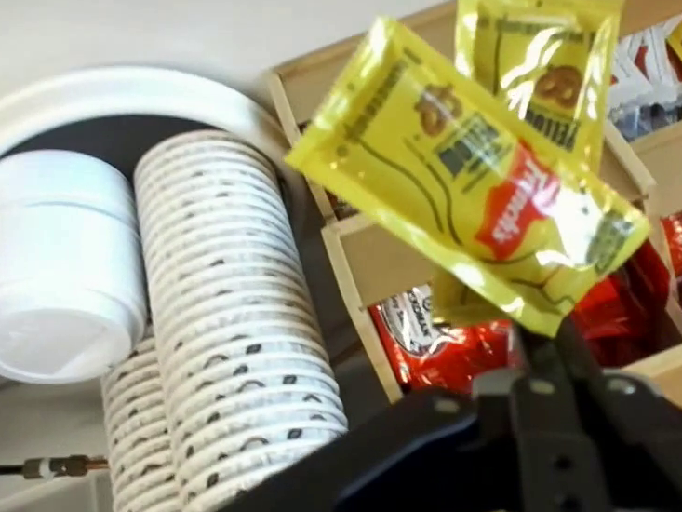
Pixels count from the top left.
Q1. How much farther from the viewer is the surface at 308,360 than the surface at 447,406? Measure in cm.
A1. 23.5

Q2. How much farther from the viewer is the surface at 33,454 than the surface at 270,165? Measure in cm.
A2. 15.3

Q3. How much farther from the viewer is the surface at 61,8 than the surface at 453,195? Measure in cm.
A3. 25.1

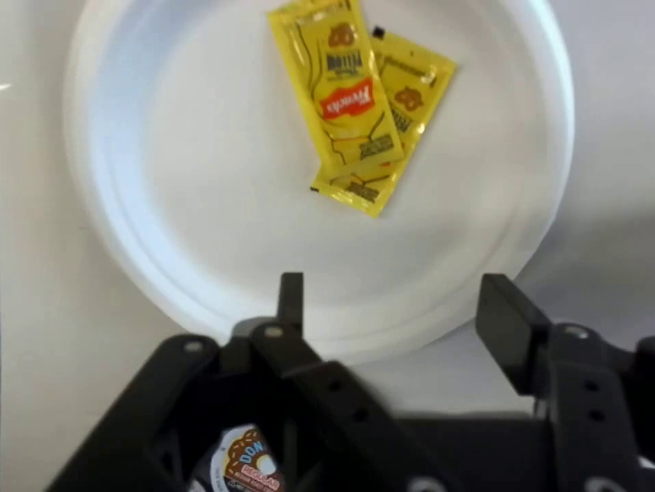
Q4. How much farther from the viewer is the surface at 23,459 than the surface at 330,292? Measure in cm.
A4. 9.0

